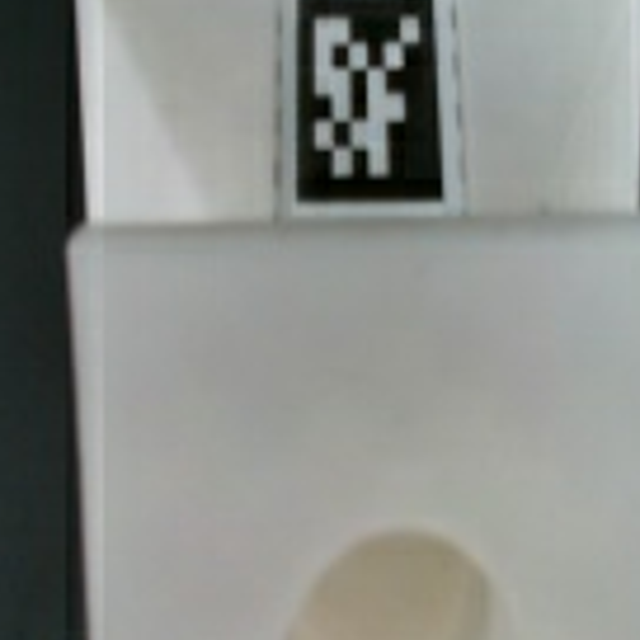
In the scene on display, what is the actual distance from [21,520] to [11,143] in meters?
0.04

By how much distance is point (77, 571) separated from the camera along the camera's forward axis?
134 millimetres

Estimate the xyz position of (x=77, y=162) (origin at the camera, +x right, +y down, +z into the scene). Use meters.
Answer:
(-0.040, -0.015, 0.124)

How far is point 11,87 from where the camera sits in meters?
0.12

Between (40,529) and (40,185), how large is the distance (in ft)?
0.11

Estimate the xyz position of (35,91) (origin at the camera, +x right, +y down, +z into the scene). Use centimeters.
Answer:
(-4.6, -2.1, 12.3)

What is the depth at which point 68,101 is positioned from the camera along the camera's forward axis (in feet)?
0.40

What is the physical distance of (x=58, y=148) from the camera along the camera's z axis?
0.12 metres

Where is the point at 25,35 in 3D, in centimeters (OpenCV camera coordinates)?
(-4.7, -2.6, 12.1)

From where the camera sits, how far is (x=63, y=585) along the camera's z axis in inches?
5.30

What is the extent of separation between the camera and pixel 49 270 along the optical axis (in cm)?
12.7

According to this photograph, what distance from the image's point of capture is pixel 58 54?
122 mm

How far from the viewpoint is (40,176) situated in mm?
125

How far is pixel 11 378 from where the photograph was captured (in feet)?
0.42
